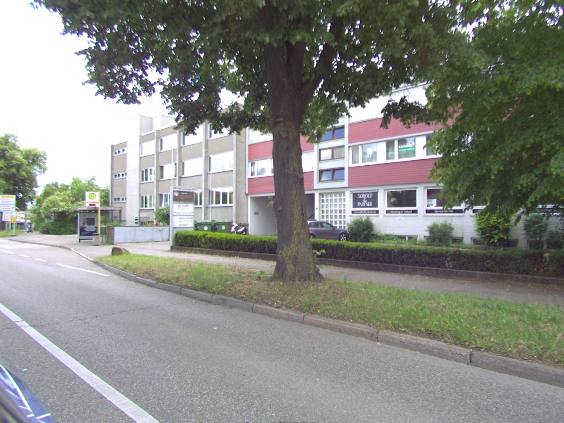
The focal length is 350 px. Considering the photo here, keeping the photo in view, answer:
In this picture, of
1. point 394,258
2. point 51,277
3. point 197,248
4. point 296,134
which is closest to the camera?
point 296,134

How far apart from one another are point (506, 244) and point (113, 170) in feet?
162

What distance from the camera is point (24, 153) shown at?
179 ft

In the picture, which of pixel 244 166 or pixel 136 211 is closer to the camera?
pixel 244 166

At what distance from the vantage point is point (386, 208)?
75.7 feet

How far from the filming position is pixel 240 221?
31911 millimetres

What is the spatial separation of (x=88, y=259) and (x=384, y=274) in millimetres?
13986

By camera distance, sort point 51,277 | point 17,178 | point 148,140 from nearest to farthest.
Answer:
point 51,277, point 148,140, point 17,178

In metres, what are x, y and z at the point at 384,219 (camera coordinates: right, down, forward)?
(6.77, 0.50, 23.06)

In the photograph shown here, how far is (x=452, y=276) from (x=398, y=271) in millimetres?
1453

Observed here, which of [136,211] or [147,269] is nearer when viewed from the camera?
[147,269]

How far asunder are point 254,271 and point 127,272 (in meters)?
3.83

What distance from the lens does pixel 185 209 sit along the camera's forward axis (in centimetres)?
1833

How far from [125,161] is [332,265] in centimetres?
4438

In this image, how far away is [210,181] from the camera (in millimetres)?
34905

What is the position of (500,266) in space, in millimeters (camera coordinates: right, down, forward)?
(5220, 1284, 8235)

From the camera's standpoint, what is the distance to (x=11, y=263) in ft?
48.9

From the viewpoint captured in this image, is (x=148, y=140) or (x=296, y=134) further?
(x=148, y=140)

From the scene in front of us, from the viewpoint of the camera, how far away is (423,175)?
21133 millimetres

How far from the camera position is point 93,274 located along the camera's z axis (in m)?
11.7

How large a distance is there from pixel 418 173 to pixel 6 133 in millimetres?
59983

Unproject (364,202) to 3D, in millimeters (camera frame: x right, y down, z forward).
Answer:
(5759, -590, 24309)

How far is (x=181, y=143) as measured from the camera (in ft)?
127
